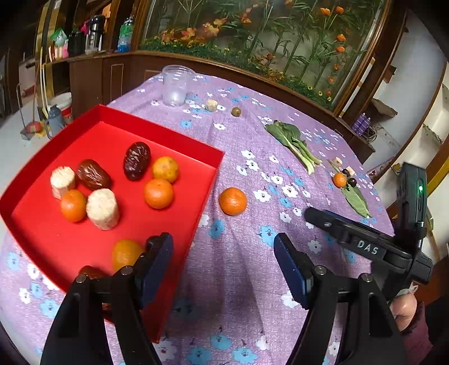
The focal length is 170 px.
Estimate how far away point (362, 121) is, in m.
1.114
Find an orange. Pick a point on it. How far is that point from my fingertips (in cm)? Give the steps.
Where the fingertips would meet: pixel (223, 234), depth ≈ 13.1 cm
Orange: pixel (233, 199), depth ≈ 20.1 cm
Forward = object depth - fingertip depth = 20.1 - 13.1 = 7.0 cm
Right of the fingertips ≈ 1.1 cm
Down from the fingertips ≈ -2.3 cm
Total distance = sqrt(forward^2 + right^2 + down^2) = sqrt(7.0^2 + 1.1^2 + (-2.3)^2) = 7.4 cm
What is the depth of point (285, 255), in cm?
9.1
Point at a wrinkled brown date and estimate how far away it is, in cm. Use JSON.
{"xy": [137, 155], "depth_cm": 18.6}
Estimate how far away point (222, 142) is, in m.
0.313
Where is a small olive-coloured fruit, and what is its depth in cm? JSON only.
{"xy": [236, 112], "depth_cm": 39.7}
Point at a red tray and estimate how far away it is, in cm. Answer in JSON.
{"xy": [103, 123], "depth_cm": 22.9}
